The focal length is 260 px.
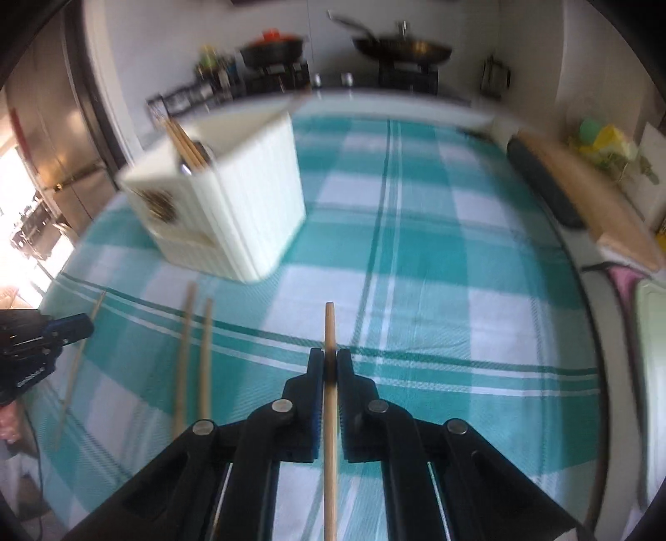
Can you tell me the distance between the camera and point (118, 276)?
26.9cm

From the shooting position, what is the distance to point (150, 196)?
17.1cm

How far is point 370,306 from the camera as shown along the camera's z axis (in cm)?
21.9

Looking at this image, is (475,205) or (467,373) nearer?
(467,373)

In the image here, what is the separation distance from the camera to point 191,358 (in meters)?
0.200

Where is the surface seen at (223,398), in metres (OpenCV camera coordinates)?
(-0.083, 0.089, 0.179)

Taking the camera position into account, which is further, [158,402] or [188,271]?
[188,271]

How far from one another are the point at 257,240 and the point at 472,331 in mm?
202

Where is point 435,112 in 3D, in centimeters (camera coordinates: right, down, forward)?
(24.2, -39.7, 44.3)

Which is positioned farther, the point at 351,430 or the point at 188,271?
the point at 188,271

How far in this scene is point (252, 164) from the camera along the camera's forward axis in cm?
16.8

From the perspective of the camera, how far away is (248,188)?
0.576 ft

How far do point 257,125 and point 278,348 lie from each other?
0.221 metres

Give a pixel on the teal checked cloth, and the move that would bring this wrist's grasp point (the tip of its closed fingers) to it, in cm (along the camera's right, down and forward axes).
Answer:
(437, 233), offset (12.1, -9.7, 13.5)

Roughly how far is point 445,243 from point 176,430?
31.7cm

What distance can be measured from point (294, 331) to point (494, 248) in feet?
0.778

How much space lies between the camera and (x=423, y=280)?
230mm

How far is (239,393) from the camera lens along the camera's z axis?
18.2cm

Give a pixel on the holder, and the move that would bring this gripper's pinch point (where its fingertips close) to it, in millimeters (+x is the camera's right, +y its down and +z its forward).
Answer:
(233, 208), offset (-71, -95, 44)

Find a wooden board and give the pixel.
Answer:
(583, 196)
